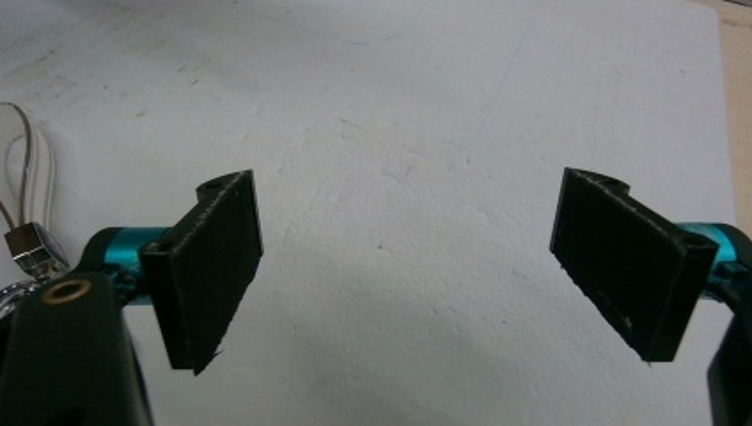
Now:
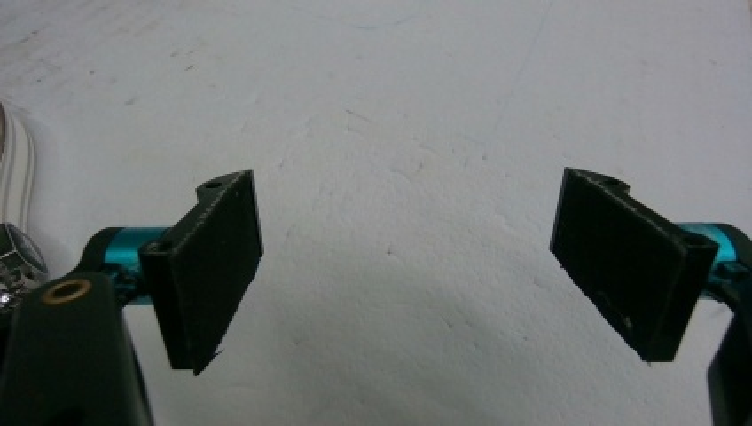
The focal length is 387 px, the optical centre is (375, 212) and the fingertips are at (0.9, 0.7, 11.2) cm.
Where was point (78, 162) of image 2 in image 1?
[95, 168]
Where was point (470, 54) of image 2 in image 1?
[456, 66]
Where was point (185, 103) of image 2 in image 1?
[191, 115]
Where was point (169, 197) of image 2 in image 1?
[178, 200]
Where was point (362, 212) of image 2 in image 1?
[355, 211]
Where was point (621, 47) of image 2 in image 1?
[597, 58]
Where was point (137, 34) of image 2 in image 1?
[146, 52]
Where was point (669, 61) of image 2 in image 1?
[642, 70]
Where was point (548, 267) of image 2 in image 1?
[526, 258]
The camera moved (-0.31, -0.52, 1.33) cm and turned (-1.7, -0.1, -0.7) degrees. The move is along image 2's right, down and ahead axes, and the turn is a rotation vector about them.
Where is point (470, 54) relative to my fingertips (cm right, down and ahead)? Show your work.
Match in image 1: (456, 66)
Lens distortion: small, but the point shifts too little to triangulate reliably
Depth by eye ≈ 21.1 cm
Right of the camera = (x - centre x) · depth / focal length = (470 - 375) · 21.1 / 387 = 5.2 cm
Down from the camera = (y - centre y) · depth / focal length = (54 - 212) · 21.1 / 387 = -8.6 cm
From the fingertips = (right, down, depth) - fingertips = (5.2, -8.6, 21.1) - (0.9, 0.7, 11.2) = (4.3, -9.3, 9.9) cm
Between the fingers? no
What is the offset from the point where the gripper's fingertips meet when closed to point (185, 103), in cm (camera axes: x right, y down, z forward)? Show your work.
Match in image 1: (191, 115)
Lens distortion: small
Without the rotation = (191, 115) rotated by (1.7, 0.1, 0.7) degrees = (192, 101)
Parallax in x = 192 - 185 = 7 px, too small to triangulate
Depth by eye ≈ 17.5 cm
Right of the camera = (x - centre x) · depth / focal length = (185 - 375) · 17.5 / 387 = -8.6 cm
Down from the camera = (y - centre y) · depth / focal length = (103 - 212) · 17.5 / 387 = -4.9 cm
From the fingertips = (right, down, depth) - fingertips = (-8.6, -4.9, 17.5) - (0.9, 0.7, 11.2) = (-9.5, -5.6, 6.3) cm
Between the fingers? no
